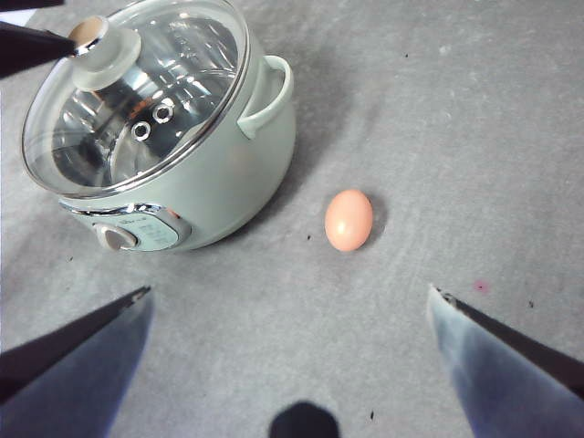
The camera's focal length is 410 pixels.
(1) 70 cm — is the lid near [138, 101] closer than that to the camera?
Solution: Yes.
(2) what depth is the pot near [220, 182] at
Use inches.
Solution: 14 in.
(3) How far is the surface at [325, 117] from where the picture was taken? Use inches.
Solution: 18 in.
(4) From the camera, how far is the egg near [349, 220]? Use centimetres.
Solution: 35 cm.
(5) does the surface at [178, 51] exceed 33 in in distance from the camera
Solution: No.
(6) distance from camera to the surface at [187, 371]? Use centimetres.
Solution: 38 cm.
